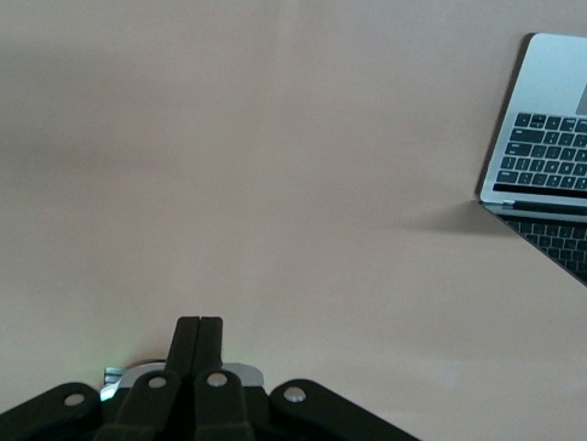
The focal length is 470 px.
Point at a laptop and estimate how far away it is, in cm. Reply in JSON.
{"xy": [547, 176], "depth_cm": 58.9}
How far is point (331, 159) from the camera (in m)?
0.58
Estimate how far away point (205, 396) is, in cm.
11.2
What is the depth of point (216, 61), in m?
0.53
